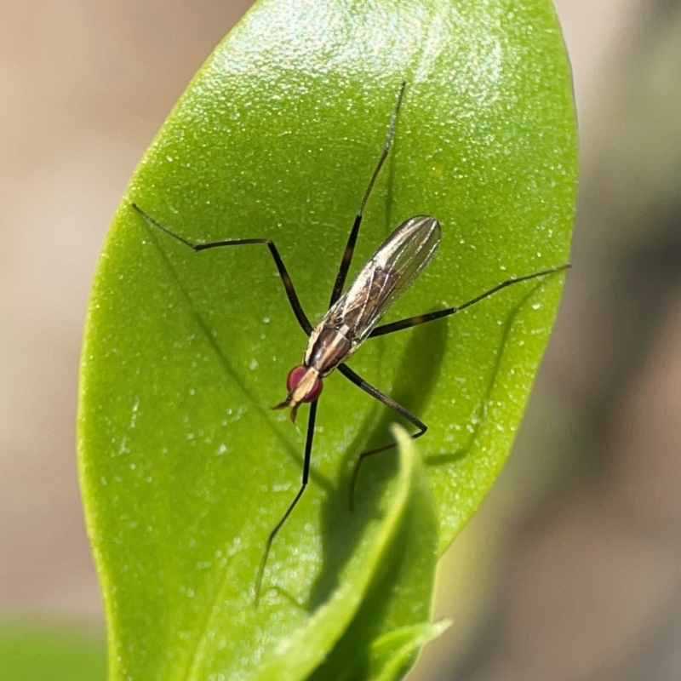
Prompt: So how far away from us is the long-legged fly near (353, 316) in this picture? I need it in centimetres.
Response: 4.4 cm

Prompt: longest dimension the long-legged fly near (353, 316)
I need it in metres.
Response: 0.020 m

